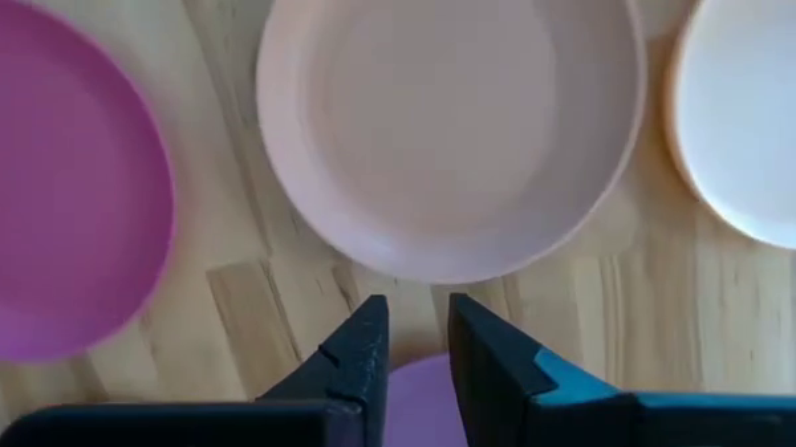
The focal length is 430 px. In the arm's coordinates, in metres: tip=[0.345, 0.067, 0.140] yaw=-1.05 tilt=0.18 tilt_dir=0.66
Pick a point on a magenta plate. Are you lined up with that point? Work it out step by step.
Magenta plate: at (60, 191)
Spot straight below the gripper: (403, 224)
Error right in the image ≈ -0.200 m
Error up in the image ≈ 0.020 m
Image right, in the arm's axes = (cos(yaw), sin(yaw)) = (cos(-1.05), sin(-1.05)) = (0.498, -0.867)
Image up, in the arm's axes = (-sin(yaw), cos(yaw)) = (0.867, 0.498)
Move = error right × image right + error up × image up = -0.200 × (0.498, -0.867) + 0.020 × (0.867, 0.498) = (-0.082, 0.183) m
Target = tip + move = (0.345, 0.067) + (-0.082, 0.183) = (0.263, 0.250) m
Length of the move = √((-0.082)² + 0.183²) = 0.201 m
Lined up (within 0.02 m)? 0.201 ≥ 0.02, so no
